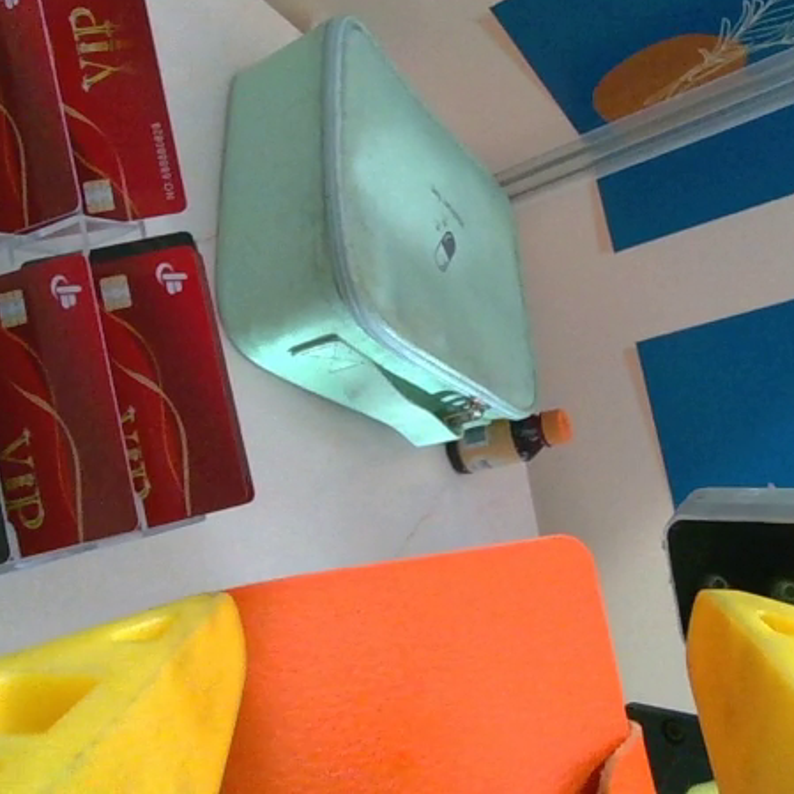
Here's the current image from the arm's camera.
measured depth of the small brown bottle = 0.568 metres
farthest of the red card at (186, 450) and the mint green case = the mint green case
